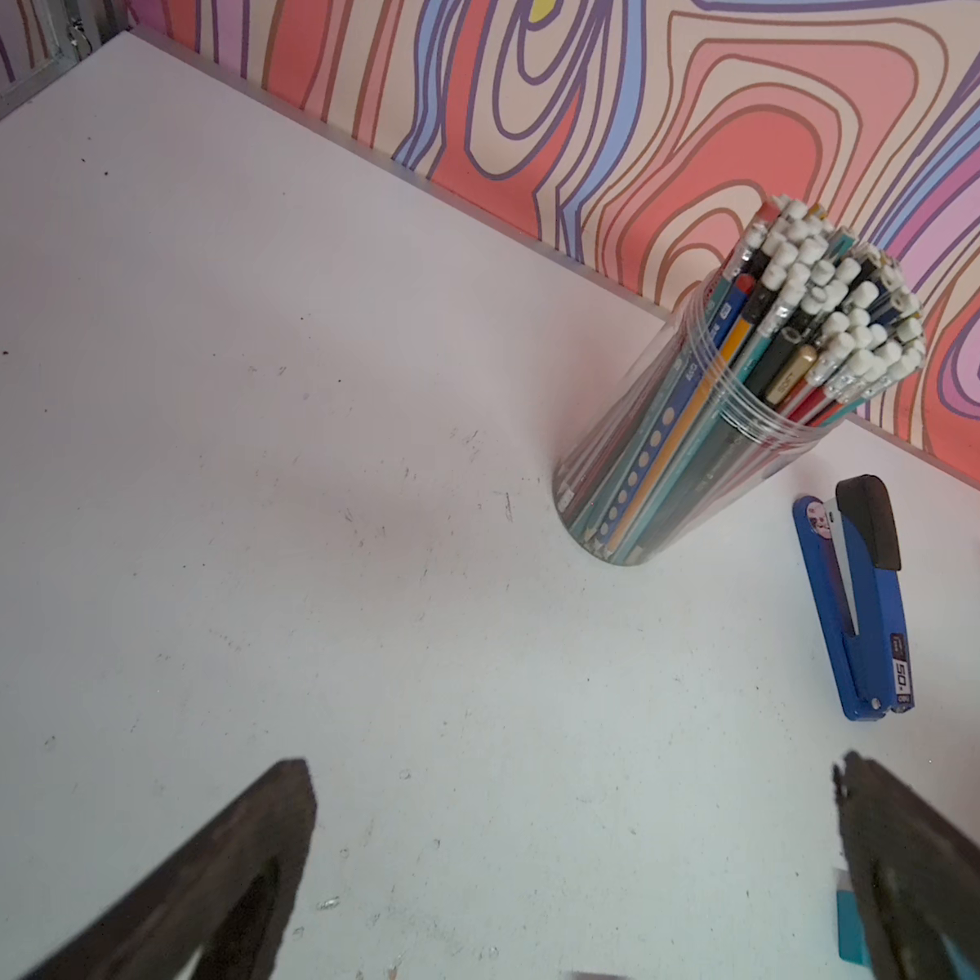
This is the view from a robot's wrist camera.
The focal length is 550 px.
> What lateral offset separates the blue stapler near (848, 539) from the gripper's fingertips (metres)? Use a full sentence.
Seen from the wrist camera, the blue stapler near (848, 539) is offset from the fingertips by 0.191 m to the right.
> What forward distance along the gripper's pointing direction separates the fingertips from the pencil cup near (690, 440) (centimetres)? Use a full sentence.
Only counting the approach direction, the pencil cup near (690, 440) is forward of the fingertip plane by 16.0 cm.
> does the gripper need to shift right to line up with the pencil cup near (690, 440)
Yep.
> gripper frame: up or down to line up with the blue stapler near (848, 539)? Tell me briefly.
Move the gripper down.
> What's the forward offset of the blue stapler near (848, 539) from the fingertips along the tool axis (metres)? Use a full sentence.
Along where the gripper points, the separation between its tips and the blue stapler near (848, 539) is 0.258 m.
